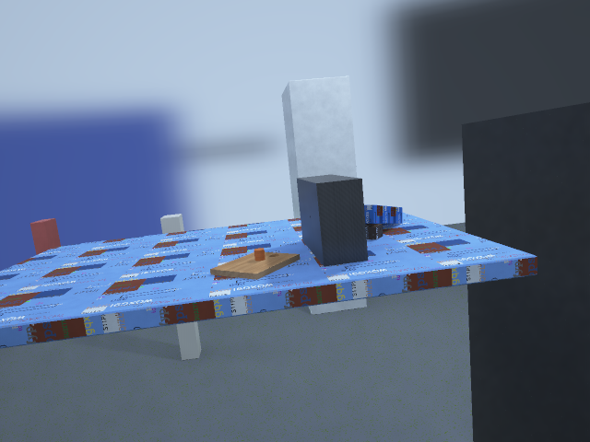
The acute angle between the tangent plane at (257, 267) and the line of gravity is 89 degrees.
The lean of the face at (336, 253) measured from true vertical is 0 degrees.
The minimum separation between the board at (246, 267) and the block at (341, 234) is 29 millimetres.
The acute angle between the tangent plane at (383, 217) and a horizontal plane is 90 degrees.
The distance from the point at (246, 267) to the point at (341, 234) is 162 millimetres.
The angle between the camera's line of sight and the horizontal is 9 degrees.
